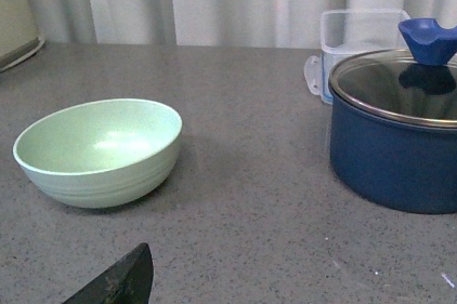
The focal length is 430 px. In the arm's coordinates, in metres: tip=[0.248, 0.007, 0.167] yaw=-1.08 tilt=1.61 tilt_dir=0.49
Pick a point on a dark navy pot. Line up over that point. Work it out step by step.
Dark navy pot: pixel (427, 136)
Going straight down, the gripper lands: below the picture
Error right in the picture ≈ 0.092 m
Error up in the picture ≈ 0.209 m
Picture right, in the arm's axes = (cos(yaw), sin(yaw)) = (cos(-1.08), sin(-1.08)) = (0.471, -0.882)
Picture up, in the arm's axes = (-sin(yaw), cos(yaw)) = (0.882, 0.471)
Move = error right × picture right + error up × picture up = 0.092 × (0.471, -0.882) + 0.209 × (0.882, 0.471) = (0.228, 0.017) m
New position = tip + move = (0.248, 0.007) + (0.228, 0.017) = (0.476, 0.024) m
Length of the move = √(0.228² + 0.017²) = 0.229 m
Lined up to begin with (within 0.02 m)? 0.229 ≥ 0.02, so no
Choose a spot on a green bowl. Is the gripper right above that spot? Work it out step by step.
Green bowl: pixel (101, 152)
Going straight down, the gripper lands: below the picture
Error right in the picture ≈ -0.195 m
Error up in the picture ≈ 0.299 m
Picture right, in the arm's axes = (cos(yaw), sin(yaw)) = (cos(-1.08), sin(-1.08)) = (0.471, -0.882)
Picture up, in the arm's axes = (-sin(yaw), cos(yaw)) = (0.882, 0.471)
Move = error right × picture right + error up × picture up = -0.195 × (0.471, -0.882) + 0.299 × (0.882, 0.471) = (0.172, 0.313) m
New position = tip + move = (0.248, 0.007) + (0.172, 0.313) = (0.420, 0.320) m
Length of the move = √(0.172² + 0.313²) = 0.357 m
Lined up (within 0.02 m)? 0.357 ≥ 0.02, so no
